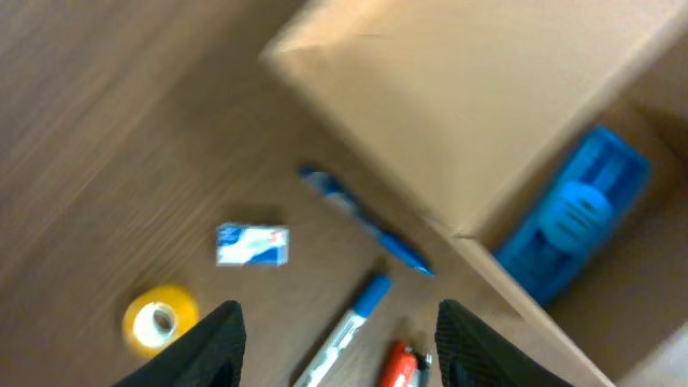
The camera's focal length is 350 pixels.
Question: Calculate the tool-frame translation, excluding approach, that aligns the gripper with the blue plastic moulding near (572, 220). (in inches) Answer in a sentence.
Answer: The in-plane displacement from the gripper axis to the blue plastic moulding near (572, 220) amounts to 7.0 in to the right and 2.5 in down.

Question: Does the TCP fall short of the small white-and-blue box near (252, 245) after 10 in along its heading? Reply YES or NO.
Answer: NO.

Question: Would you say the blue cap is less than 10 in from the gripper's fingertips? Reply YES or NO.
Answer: YES.

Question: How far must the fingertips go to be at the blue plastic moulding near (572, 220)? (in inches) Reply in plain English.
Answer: Straight-line range from the fingertips to the blue plastic moulding near (572, 220): 9.8 in.

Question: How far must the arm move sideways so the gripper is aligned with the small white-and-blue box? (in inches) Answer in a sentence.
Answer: The lateral move that lines the hand up with the small white-and-blue box is 2.9 in to the left.

